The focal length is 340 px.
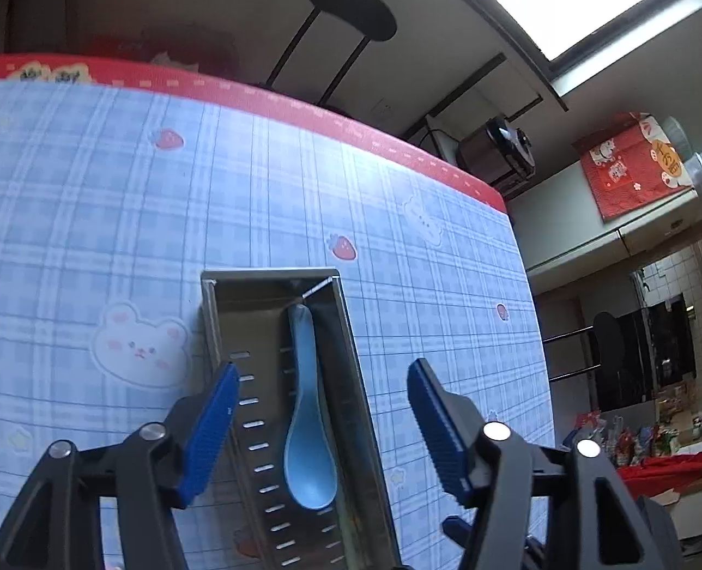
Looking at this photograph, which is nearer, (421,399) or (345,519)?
(421,399)

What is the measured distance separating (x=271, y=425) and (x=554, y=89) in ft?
5.38

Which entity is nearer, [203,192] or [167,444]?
[167,444]

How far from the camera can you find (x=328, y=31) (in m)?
0.82

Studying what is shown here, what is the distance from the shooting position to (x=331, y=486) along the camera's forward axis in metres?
0.20

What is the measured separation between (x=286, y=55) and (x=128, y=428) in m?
0.92

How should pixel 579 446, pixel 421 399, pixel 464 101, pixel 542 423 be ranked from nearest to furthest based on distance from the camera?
pixel 579 446 < pixel 421 399 < pixel 542 423 < pixel 464 101

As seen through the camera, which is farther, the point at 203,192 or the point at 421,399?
the point at 203,192

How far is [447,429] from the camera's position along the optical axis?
0.08 metres

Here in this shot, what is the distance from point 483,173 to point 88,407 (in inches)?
51.00

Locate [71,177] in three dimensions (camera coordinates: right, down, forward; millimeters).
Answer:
(-203, -80, 172)

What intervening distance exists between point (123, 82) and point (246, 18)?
0.81m

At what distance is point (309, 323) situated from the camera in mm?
238

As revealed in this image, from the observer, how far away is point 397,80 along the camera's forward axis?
1.10 m

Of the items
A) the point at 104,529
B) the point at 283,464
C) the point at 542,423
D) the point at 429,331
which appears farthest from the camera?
the point at 542,423

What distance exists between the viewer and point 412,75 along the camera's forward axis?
1074 mm

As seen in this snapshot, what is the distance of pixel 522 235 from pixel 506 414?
1560 mm

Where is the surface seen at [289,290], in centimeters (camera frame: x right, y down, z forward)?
(-4.3, 0.4, 23.0)

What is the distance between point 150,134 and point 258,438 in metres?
0.25

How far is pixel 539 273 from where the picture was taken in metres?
1.59

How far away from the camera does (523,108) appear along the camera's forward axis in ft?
4.04

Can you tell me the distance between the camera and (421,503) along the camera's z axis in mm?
260

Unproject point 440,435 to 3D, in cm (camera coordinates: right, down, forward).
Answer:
(2.5, 4.1, 8.3)
